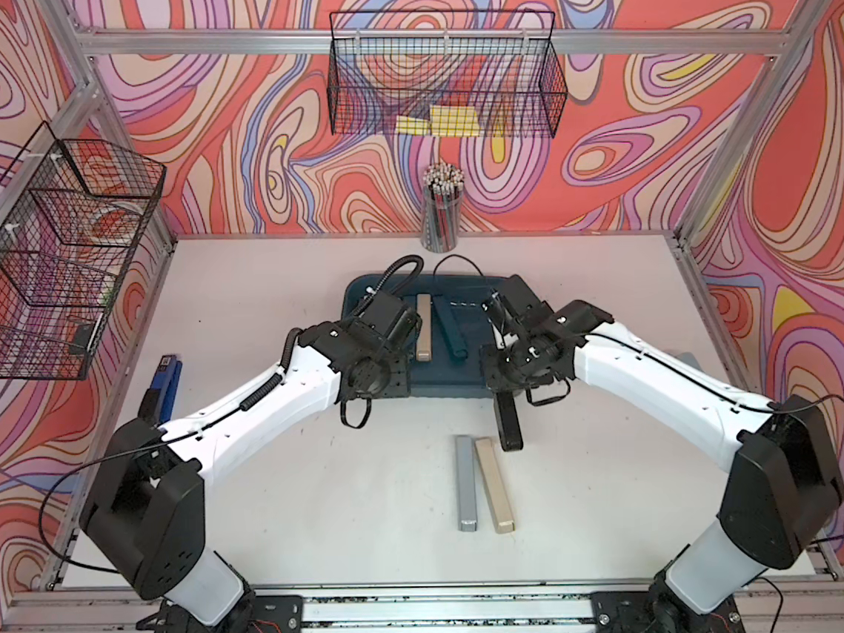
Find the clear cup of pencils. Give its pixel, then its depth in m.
(442, 204), 1.093 m
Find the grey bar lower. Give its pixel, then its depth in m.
(465, 447), 0.878 m
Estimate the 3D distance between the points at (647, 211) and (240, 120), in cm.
90.1
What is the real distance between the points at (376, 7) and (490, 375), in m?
0.62
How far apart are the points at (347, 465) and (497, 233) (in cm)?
63.7
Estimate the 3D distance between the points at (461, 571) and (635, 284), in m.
0.68
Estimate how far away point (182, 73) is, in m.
0.97
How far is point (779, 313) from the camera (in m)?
0.97
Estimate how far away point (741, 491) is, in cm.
45.5
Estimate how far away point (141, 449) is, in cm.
44.1
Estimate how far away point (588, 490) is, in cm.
87.3
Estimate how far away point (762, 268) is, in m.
1.00
